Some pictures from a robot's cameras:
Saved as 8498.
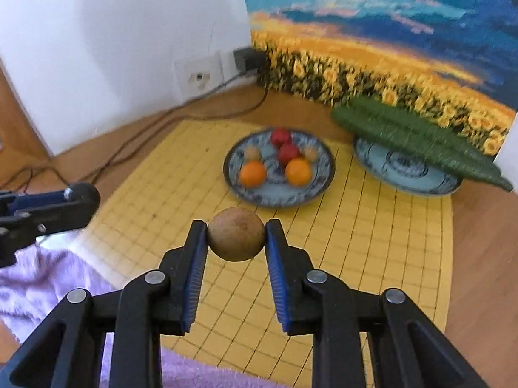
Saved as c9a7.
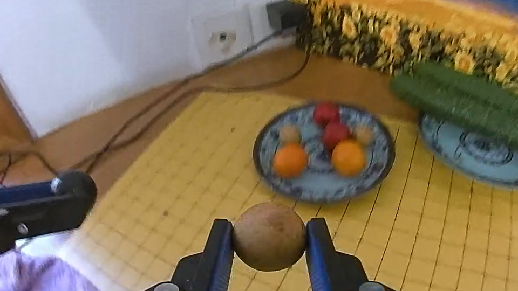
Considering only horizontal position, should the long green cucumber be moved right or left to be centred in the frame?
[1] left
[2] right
1
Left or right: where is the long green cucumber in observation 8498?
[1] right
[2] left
1
